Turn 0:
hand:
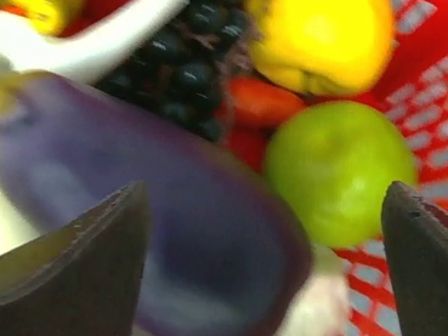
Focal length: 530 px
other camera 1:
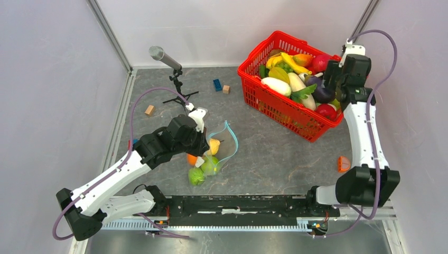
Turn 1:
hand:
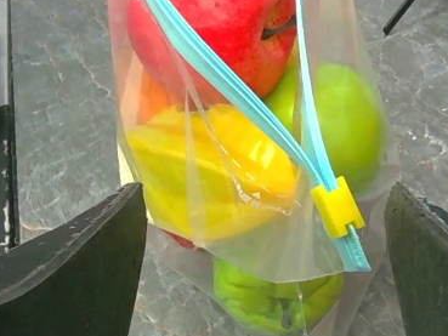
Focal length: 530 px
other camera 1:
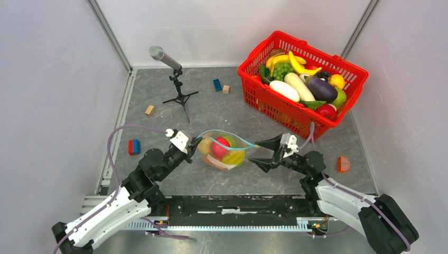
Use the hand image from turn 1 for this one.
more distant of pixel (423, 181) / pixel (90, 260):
Pixel (423, 181)
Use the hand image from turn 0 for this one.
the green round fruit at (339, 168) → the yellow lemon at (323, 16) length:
71 mm
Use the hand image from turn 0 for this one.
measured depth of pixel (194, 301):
178 mm
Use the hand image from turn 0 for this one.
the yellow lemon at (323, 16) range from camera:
237 mm
